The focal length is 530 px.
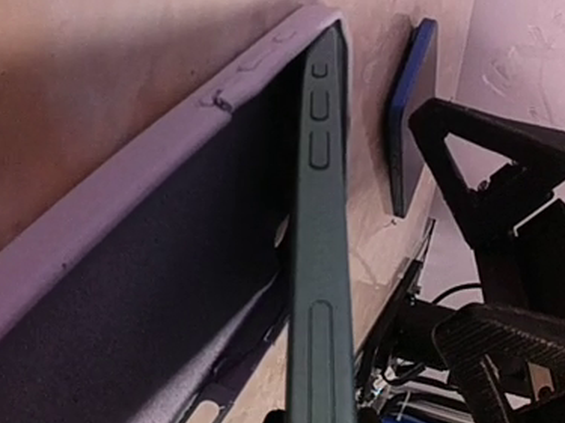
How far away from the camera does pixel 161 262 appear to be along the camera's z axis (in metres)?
0.09

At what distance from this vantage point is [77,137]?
0.253ft

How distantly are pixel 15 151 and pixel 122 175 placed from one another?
0.02 meters

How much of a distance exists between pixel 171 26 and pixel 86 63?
0.02 m

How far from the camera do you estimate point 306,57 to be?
0.12 m

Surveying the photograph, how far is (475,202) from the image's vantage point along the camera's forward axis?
0.734 ft

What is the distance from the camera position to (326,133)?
0.10 meters

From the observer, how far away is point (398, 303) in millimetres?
487

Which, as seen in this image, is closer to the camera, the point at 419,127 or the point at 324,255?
the point at 324,255

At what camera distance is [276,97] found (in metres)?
0.12

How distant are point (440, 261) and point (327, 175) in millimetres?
642

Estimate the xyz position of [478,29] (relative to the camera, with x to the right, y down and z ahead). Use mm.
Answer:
(238, -220, 591)

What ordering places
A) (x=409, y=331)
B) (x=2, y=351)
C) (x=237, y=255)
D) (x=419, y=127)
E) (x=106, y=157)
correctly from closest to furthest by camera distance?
(x=2, y=351), (x=106, y=157), (x=237, y=255), (x=419, y=127), (x=409, y=331)

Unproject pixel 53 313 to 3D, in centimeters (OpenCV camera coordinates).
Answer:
(-3.2, 1.4, 6.8)

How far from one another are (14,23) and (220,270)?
0.07 metres

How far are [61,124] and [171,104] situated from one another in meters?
0.03

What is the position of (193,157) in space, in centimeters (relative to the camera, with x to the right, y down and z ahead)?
(-1.5, -0.9, 9.1)

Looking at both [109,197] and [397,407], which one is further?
[397,407]

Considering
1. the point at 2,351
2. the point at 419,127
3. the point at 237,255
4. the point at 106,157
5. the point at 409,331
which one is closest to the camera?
the point at 2,351

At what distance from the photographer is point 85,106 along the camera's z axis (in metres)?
0.08

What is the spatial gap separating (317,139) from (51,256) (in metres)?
0.06

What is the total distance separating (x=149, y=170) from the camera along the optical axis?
0.08 metres

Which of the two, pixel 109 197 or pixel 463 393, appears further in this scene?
pixel 463 393
